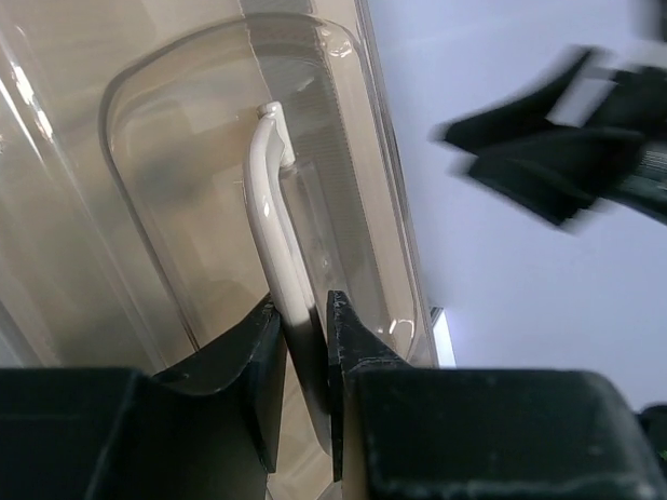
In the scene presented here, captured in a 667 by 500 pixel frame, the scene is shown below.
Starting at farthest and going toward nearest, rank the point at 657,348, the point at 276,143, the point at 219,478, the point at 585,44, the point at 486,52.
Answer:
1. the point at 657,348
2. the point at 486,52
3. the point at 585,44
4. the point at 276,143
5. the point at 219,478

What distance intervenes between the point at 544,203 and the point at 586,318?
1.919 feet

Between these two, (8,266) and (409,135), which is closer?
(8,266)

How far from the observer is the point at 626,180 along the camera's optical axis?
0.915 feet

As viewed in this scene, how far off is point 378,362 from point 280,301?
0.046 metres

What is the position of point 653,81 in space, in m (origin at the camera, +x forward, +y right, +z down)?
(0.233, 0.174, -0.092)

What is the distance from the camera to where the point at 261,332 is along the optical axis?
0.101 m

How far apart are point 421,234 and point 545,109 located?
0.508 meters

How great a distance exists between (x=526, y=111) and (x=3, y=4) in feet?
1.018

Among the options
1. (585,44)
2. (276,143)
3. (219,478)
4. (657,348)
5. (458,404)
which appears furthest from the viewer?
(657,348)

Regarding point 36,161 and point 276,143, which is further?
point 36,161

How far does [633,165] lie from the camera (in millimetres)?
268

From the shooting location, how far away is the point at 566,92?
0.307 m

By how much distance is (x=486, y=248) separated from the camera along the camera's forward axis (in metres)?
0.764

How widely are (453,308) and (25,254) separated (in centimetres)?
80.9

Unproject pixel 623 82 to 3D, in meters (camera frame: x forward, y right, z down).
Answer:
(0.250, 0.170, -0.098)

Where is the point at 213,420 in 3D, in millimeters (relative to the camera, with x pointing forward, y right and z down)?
(50, -15, 21)

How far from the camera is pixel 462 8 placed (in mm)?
580

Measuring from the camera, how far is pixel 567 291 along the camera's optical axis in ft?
2.411

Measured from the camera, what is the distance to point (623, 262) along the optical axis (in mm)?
665

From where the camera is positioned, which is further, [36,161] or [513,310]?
[513,310]

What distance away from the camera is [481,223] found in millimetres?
740

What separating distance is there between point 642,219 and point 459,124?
464mm
